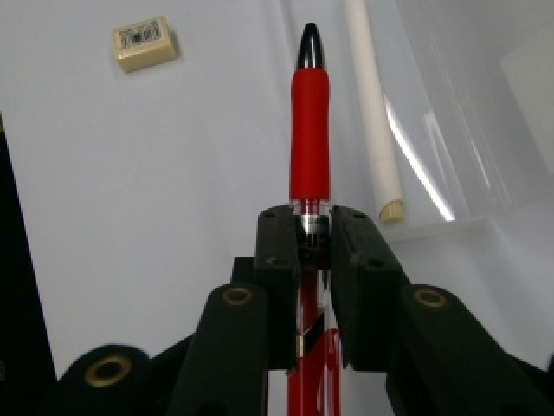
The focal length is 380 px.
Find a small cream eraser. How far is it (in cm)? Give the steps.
Location: (144, 49)
Opposite edges: (114, 52), (171, 36)
Size in the image = √((171 - 114)² + (52 - 36)²) = 59 px
Real size ≈ 3.3 cm
Depth = focal length · real size / size in the image = 380 · 3.3 / 59 = 21.3 cm
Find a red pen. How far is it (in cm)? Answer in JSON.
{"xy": [305, 193], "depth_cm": 8.9}
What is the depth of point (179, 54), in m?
0.222
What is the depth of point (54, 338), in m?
0.171
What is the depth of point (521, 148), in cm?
15.2
